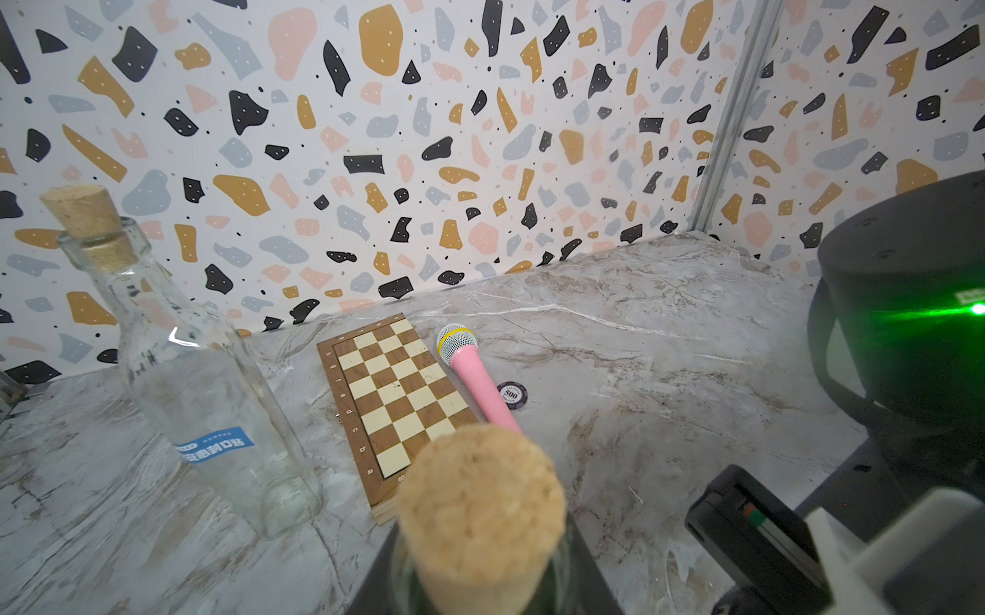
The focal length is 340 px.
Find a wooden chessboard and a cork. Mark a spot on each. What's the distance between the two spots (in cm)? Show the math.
Wooden chessboard: at (401, 404), depth ≈ 37.1 cm
Cork: at (83, 208), depth ≈ 15.8 cm
Offset in the image plane ≈ 16.4 cm
Depth offset = 37.1 − 15.8 = 21.3 cm
Straight-line distance = √(offset in the image plane² + depth offset²) = √(16.4² + 21.3²) = 26.9 cm
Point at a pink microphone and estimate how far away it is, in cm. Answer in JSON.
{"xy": [456, 340], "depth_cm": 42.2}
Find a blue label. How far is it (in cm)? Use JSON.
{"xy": [223, 441], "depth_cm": 22.5}
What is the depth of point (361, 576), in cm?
28.1
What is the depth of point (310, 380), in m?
0.443
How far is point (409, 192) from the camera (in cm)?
52.4
